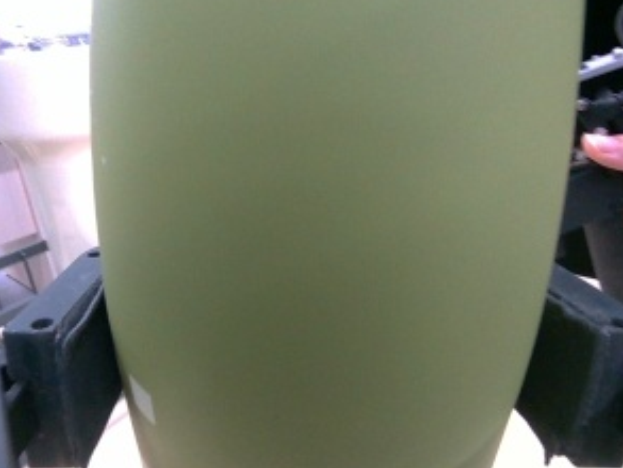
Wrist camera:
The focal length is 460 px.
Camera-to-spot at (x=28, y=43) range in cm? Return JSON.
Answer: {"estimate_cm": 24.6}
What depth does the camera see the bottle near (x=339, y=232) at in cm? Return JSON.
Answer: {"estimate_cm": 4.9}
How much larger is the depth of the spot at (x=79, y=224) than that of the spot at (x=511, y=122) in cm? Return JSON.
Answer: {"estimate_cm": 24.1}
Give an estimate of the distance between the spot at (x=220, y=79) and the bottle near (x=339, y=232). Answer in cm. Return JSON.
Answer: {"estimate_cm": 2.0}
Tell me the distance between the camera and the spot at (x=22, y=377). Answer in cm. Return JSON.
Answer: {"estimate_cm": 6.3}
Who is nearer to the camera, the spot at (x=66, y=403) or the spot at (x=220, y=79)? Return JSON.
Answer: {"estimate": "spot at (x=220, y=79)"}
